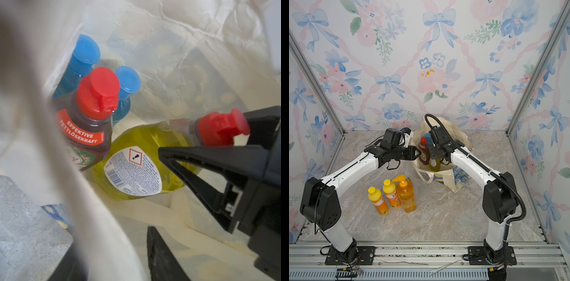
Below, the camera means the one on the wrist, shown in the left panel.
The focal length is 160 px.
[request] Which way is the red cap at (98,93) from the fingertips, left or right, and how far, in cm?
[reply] Estimate: 1.3 centimetres left.
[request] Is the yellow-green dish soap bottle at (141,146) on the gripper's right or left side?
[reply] The answer is right.
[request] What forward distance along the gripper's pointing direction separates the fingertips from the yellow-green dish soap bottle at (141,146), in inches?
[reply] That'd be 3.4 inches.
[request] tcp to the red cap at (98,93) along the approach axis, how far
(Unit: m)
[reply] Looks like 0.041 metres.
